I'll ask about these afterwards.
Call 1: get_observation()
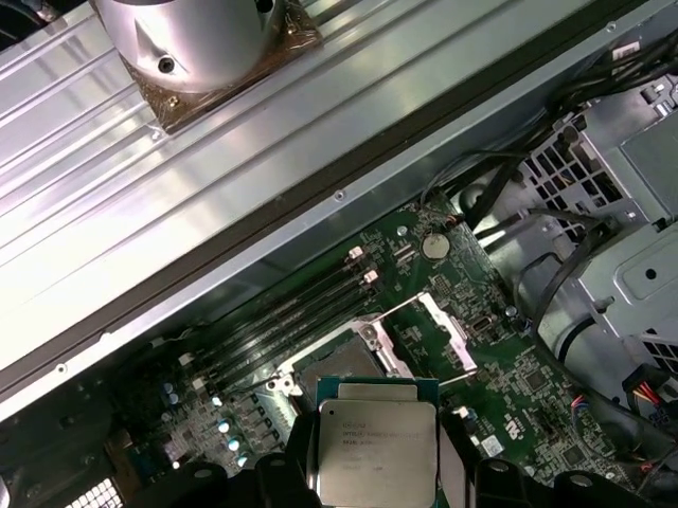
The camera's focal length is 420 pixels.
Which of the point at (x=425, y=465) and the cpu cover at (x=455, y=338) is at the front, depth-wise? the point at (x=425, y=465)
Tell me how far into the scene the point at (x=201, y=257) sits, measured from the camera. about 17.5 centimetres
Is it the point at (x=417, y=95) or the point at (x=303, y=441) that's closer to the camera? the point at (x=303, y=441)
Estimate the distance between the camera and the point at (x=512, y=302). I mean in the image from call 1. about 31.3 centimetres
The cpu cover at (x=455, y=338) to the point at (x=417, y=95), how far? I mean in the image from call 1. about 21.0 centimetres
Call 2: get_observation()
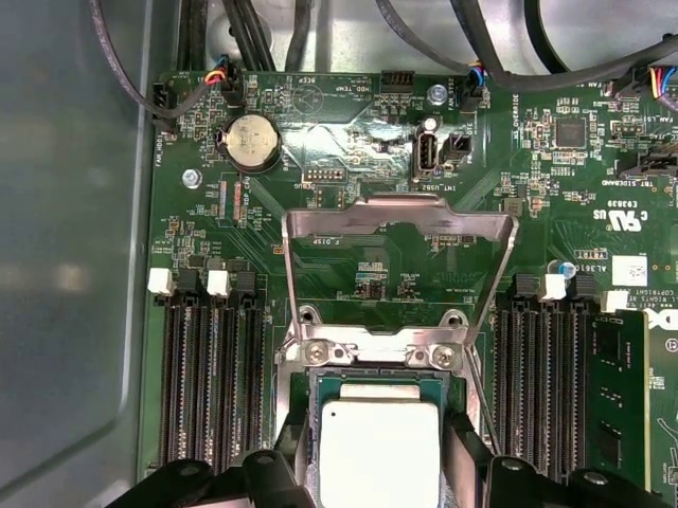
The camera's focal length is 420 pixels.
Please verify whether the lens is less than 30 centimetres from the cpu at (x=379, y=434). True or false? true
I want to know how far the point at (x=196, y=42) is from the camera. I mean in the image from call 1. about 31.0 centimetres
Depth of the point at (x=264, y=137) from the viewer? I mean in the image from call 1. about 35.9 centimetres
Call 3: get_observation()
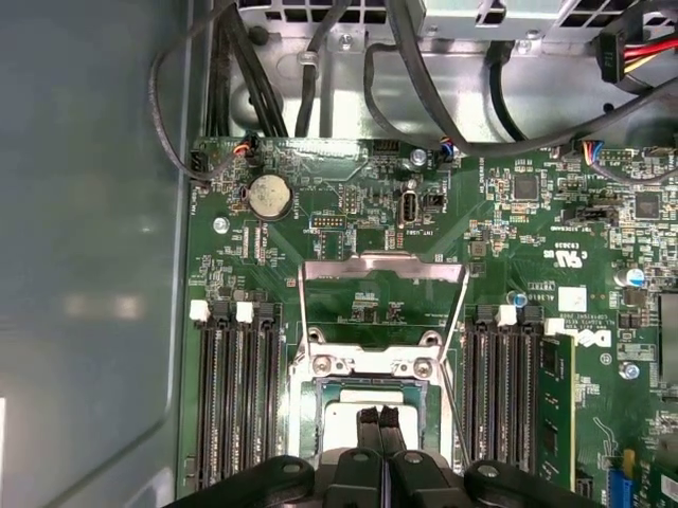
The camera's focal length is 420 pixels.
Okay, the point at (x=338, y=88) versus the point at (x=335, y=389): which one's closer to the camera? the point at (x=335, y=389)
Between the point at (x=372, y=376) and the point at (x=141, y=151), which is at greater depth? the point at (x=372, y=376)
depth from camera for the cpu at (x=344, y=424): about 18.7 centimetres
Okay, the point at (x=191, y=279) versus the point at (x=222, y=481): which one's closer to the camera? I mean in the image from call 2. the point at (x=222, y=481)
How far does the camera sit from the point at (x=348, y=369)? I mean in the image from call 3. about 19.2 centimetres
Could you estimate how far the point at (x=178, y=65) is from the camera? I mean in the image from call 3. about 19.0 centimetres
